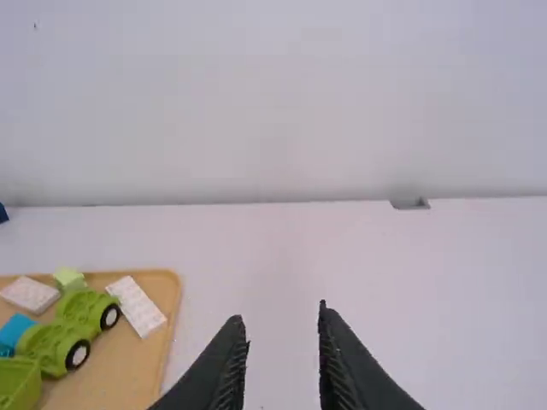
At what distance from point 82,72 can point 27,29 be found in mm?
79

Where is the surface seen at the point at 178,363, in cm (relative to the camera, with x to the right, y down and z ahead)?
(-10.5, 15.9, 33.9)

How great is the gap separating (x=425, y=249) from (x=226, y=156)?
35.0 centimetres

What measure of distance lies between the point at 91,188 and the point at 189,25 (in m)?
0.332

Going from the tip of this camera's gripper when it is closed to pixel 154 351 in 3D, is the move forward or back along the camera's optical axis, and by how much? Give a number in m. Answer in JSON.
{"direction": "forward", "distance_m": 0.251}

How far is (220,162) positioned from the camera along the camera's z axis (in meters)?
0.578

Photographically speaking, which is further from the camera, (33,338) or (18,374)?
(33,338)

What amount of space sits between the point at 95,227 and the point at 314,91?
16.09 inches

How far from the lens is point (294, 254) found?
1.573 feet

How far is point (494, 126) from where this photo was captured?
0.562m

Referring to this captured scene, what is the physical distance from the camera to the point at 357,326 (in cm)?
37.7

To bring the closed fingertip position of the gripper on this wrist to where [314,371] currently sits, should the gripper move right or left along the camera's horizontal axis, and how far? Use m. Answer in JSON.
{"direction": "right", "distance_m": 0.034}

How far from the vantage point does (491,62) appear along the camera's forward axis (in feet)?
1.661

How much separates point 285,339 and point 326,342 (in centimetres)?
30.3

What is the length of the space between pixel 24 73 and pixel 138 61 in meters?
0.170

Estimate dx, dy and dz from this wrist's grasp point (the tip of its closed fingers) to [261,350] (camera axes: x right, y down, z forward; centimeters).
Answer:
(-2.1, 11.6, 25.6)

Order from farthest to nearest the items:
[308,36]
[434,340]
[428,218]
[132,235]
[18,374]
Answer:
[428,218] → [132,235] → [308,36] → [434,340] → [18,374]

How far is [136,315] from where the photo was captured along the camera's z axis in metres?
0.375

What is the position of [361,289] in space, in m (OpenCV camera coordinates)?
(0.103, 0.104, 0.423)

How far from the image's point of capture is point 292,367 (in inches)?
13.21

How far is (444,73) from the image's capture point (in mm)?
512

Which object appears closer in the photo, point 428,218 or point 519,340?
point 519,340

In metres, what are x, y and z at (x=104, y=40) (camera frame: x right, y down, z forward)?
(-0.251, -0.239, 0.470)

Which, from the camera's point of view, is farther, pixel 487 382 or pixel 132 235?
pixel 132 235

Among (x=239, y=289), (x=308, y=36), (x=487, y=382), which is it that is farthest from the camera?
(x=308, y=36)

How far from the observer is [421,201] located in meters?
0.608

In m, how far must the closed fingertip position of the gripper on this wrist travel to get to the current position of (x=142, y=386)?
0.292
